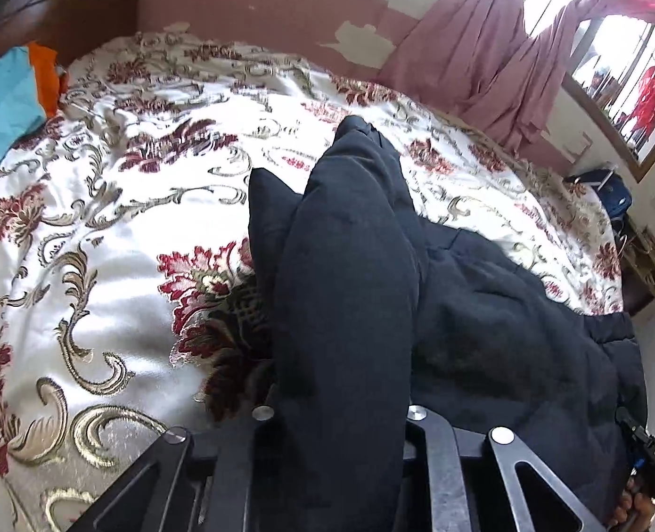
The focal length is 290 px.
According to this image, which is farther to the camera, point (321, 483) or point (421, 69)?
point (421, 69)

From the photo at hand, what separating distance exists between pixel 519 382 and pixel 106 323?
0.835 feet

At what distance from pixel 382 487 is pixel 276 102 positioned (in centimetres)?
49.7

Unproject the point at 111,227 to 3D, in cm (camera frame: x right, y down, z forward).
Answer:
(-18.1, -3.6, 19.3)

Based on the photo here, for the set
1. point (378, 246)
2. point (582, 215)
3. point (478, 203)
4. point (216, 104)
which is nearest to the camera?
point (378, 246)

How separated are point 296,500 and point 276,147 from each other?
343mm

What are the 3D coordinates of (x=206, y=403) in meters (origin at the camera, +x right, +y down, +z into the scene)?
(-0.065, 0.072, 0.133)

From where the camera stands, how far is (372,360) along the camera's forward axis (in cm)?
7.9

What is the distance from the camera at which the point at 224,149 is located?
29.9cm

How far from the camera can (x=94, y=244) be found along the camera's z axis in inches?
7.07

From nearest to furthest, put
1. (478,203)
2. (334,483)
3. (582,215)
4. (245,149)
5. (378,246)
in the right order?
(334,483) → (378,246) → (245,149) → (478,203) → (582,215)

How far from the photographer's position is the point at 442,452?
0.061m

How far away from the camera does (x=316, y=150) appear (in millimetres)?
358

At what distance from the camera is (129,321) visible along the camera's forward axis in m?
0.141

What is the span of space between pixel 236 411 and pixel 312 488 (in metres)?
0.090

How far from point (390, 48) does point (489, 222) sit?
2.690 feet

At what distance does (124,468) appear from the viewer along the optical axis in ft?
0.296

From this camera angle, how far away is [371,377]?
7.7 cm

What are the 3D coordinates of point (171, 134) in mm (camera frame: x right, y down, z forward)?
(-232, -198, 355)

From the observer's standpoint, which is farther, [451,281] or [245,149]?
[245,149]

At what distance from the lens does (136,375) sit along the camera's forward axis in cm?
12.5

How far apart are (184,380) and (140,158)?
0.298 metres

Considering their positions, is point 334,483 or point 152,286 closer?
point 334,483
